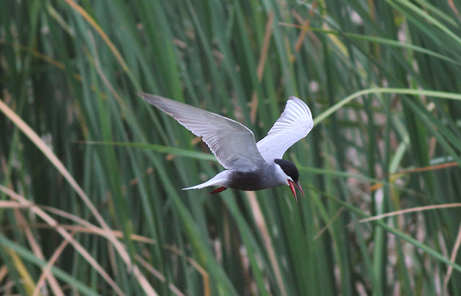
Operator: How far does the tern at 243,144 lie from the point of view of this shot? Reply in plain English.
Robot: 1.59 m from the camera.
